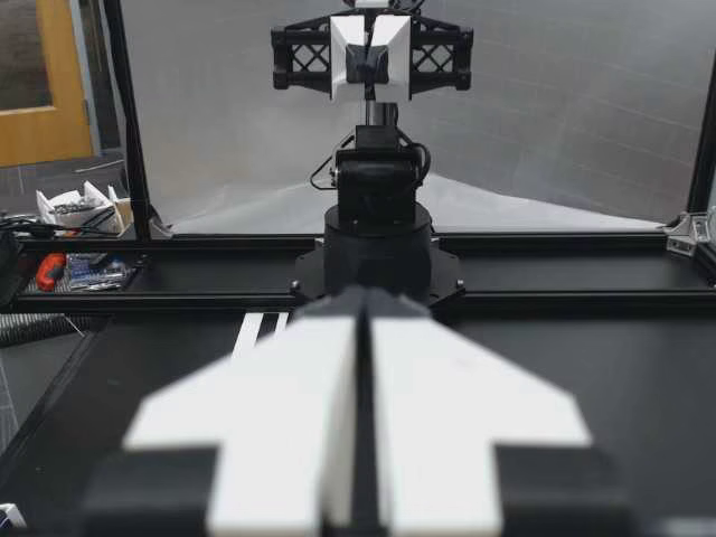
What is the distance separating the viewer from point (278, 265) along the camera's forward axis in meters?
0.894

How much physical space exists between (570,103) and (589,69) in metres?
0.051

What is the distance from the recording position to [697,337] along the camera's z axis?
725 millimetres

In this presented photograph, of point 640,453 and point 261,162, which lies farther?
point 261,162

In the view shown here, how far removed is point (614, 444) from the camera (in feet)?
1.893

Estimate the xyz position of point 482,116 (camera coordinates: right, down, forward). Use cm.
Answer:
(18.8, -23.8, 104.6)

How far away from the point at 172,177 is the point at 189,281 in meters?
0.194

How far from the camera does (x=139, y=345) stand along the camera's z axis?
72.3 cm

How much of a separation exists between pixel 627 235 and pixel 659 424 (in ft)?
1.272

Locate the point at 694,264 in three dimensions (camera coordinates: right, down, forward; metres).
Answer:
(0.425, -0.018, 0.890)

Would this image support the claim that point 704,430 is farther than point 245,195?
No

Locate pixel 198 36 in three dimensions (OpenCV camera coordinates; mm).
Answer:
(-201, -313, 917)

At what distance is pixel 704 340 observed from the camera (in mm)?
721

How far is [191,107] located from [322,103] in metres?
0.182

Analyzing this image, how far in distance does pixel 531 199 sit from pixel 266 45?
0.453 meters

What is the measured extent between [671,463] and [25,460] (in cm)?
51.2

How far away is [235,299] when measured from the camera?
78.6 cm

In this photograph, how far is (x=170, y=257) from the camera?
92.0 centimetres

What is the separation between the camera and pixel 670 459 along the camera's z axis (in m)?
0.563

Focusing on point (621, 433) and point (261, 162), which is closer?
point (621, 433)

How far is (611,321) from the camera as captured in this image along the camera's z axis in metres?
0.757
